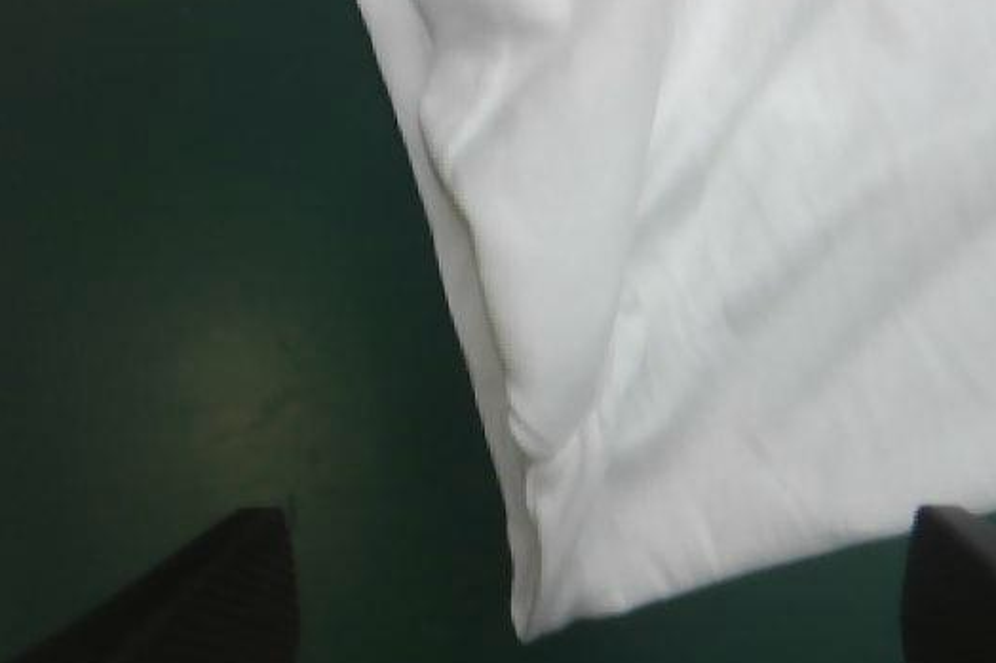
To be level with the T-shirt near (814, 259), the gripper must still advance 114 millimetres.
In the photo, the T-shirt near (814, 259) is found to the right of the gripper.
